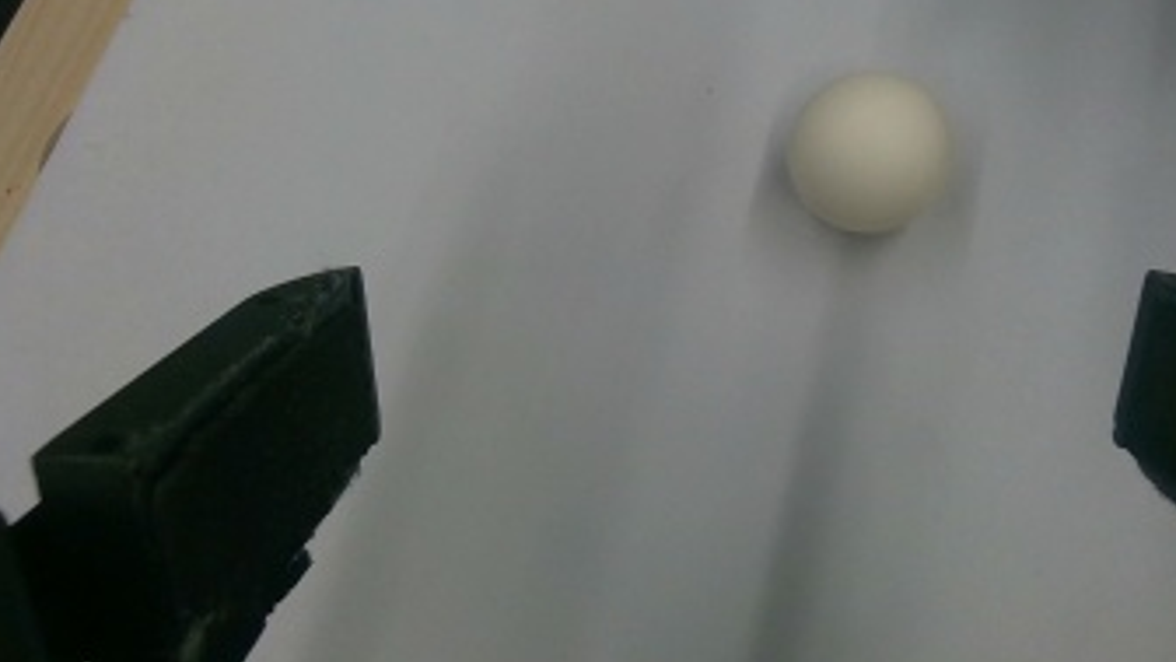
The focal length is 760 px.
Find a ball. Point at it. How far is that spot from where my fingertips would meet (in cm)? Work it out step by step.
Where the fingertips would meet: at (744, 296), depth ≈ 11.4 cm
Ball: at (873, 148), depth ≈ 17.9 cm
Ahead = object depth - fingertip depth = 17.9 - 11.4 = 6.5 cm
Right of the fingertips ≈ 3.6 cm
Down from the fingertips ≈ -3.0 cm
Straight-line distance = √(ahead² + right² + down²) = √(6.5² + 3.6² + (-3.0)²) = 8.0 cm
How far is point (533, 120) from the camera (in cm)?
25.1
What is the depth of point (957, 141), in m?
0.215
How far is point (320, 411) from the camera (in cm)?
7.5
